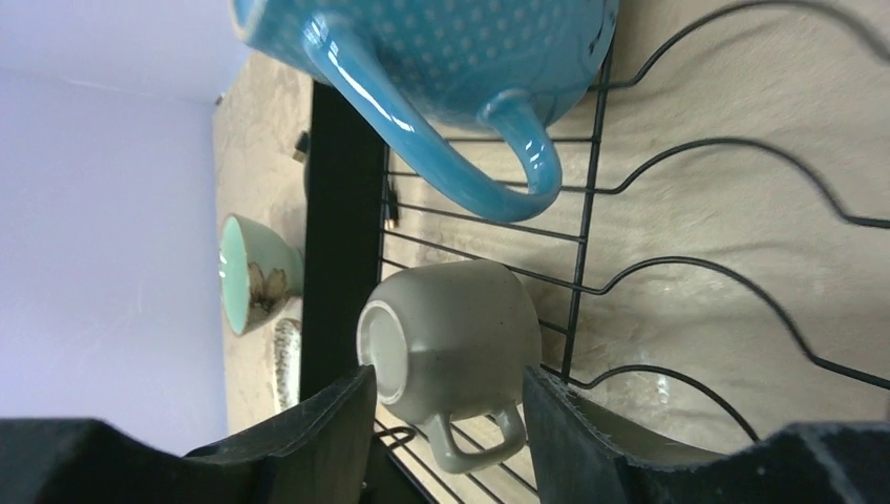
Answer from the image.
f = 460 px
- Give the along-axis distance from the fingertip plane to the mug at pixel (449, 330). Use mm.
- 17 mm
